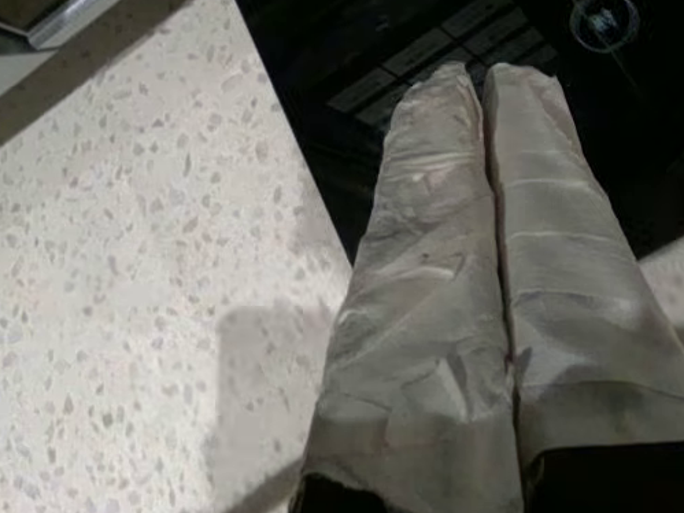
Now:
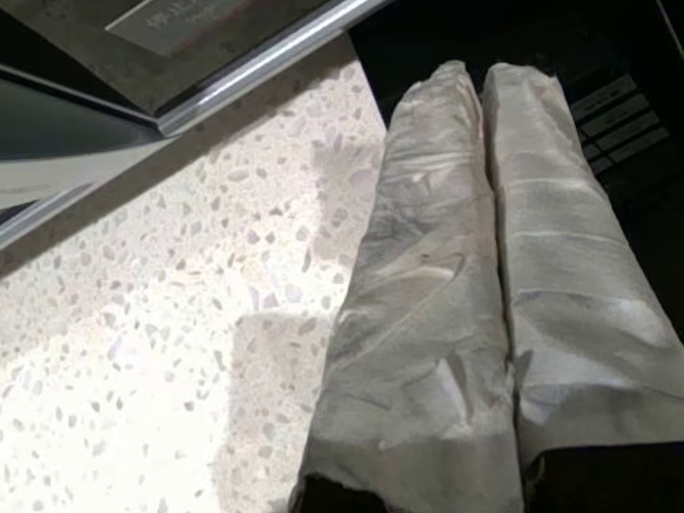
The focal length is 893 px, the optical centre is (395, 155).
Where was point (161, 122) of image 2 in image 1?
[30, 35]
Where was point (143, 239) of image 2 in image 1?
[37, 161]
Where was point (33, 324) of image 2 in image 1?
out of view
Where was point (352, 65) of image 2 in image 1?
out of view
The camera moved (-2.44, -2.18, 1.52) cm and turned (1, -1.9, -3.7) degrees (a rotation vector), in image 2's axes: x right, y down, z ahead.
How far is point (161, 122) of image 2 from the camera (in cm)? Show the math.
Same point in image 1: (30, 35)
Lens distortion: small
With the camera's turn undone = (30, 35) rotated by (-1, 1.9, 3.7) degrees = (73, 30)
Shift in y = 30 - 122 = -92 px
Pixels from centre = 30 - 155 = -125 px
Depth = (focal length * move down - pixels from centre * move ahead) / shift = (893 * (-2.18) - (-125) * 1.52) / (-92) = (-1946.74 - (-190)) / (-92) = -1756.74 / (-92) = 19.1 cm
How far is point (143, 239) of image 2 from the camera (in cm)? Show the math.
Same point in image 1: (37, 161)
Lens distortion: small
With the camera's turn undone = (37, 161) rotated by (-1, 1.9, 3.7) degrees = (71, 155)
Shift in y = 155 - 239 = -84 px
Pixels from centre = 155 - 155 = 0 px
Depth = (focal length * move down - pixels from centre * move ahead) / shift = (893 * (-2.18) - 0 * 1.52) / (-84) = (-1946.74 - 0) / (-84) = -1946.74 / (-84) = 23.2 cm
